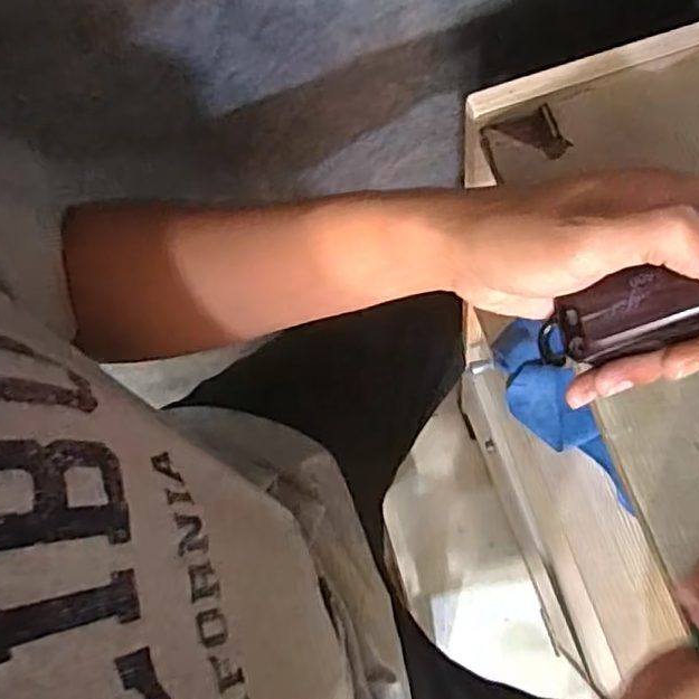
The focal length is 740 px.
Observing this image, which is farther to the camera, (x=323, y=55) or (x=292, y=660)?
(x=323, y=55)

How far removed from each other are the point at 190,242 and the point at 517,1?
0.905 ft

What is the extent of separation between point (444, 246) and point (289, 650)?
0.241m

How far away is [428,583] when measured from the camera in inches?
46.98

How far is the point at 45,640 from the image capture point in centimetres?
25.0

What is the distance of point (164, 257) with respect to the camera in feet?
1.306

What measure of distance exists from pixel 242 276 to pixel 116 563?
0.495 feet

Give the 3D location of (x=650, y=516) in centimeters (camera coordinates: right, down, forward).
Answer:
(13.0, 7.1, 30.8)

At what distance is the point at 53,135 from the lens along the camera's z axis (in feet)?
1.526

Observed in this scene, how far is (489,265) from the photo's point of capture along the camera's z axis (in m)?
0.290

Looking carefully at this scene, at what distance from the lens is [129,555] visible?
30.3 centimetres

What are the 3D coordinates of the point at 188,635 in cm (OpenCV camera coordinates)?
(-6.1, 11.4, 32.1)

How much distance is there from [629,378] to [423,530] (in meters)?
0.982

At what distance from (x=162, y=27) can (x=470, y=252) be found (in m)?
0.240

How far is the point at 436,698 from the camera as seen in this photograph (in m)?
0.648

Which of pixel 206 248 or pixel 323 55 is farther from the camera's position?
pixel 323 55

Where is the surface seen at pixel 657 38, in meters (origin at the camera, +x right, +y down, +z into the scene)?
(0.156, -0.158, 0.347)

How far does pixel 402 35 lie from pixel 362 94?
6.1 centimetres

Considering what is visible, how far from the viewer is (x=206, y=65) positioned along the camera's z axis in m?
0.457

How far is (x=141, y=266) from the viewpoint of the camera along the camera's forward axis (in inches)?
15.88
